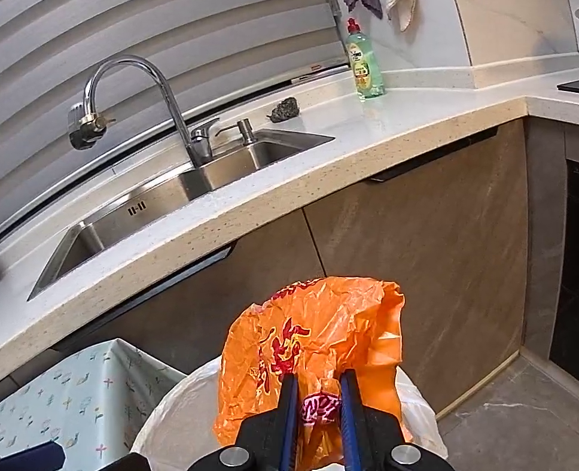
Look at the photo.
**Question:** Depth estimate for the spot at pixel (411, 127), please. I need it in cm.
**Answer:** 54.0

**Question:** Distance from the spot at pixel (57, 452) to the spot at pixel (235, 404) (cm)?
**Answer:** 14.0

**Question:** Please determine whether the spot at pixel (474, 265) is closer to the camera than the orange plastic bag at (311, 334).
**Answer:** No.

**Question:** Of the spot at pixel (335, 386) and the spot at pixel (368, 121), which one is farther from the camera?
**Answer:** spot at pixel (368, 121)

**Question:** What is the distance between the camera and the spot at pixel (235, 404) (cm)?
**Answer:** 13.9

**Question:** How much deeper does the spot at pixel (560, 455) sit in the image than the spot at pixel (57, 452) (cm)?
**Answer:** 45.6

